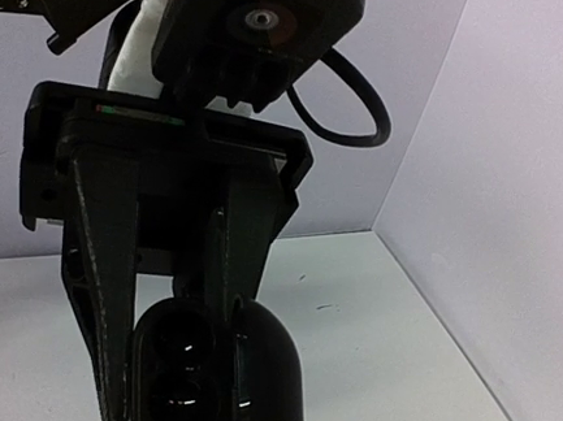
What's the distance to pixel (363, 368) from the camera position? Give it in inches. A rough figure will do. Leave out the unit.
22
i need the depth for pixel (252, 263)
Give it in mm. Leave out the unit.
130
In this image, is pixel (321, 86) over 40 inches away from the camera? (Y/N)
N.
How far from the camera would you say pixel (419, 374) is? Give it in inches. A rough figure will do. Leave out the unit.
23
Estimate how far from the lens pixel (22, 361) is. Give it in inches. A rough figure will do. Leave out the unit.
17
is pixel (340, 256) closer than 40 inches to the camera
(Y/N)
Y.
